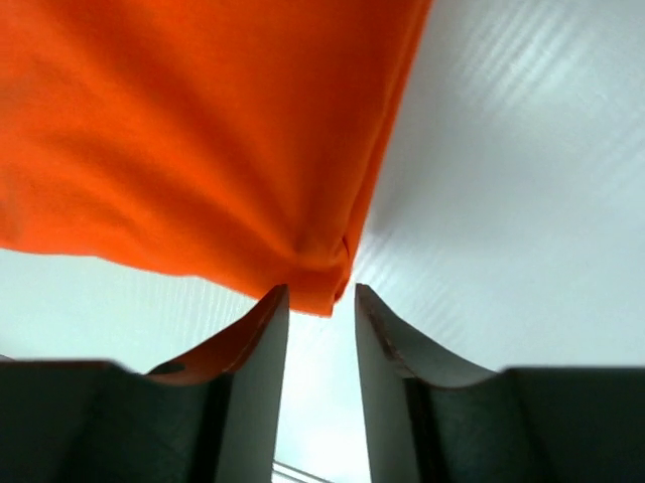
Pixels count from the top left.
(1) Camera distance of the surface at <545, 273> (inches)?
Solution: 6.0
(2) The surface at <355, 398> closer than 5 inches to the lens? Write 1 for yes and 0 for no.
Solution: 0
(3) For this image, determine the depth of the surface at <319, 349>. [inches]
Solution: 8.6
